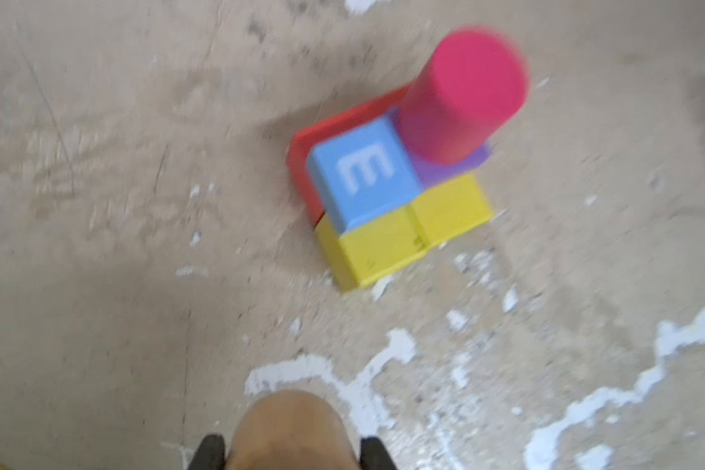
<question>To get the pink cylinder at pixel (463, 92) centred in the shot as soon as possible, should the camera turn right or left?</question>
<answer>right</answer>
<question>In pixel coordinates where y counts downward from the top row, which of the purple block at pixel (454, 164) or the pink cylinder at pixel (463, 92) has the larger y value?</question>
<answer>the purple block</answer>
